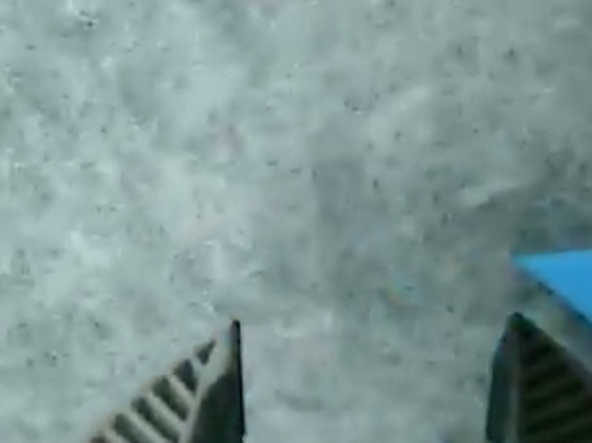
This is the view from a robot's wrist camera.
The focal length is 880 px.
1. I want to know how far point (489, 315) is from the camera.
roughly 15.6 centimeters
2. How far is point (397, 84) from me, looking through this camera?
roughly 16.0 centimeters
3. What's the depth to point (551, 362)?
roughly 11.8 centimeters
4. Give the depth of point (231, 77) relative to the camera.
roughly 16.4 centimeters
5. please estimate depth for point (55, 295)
roughly 16.6 centimeters
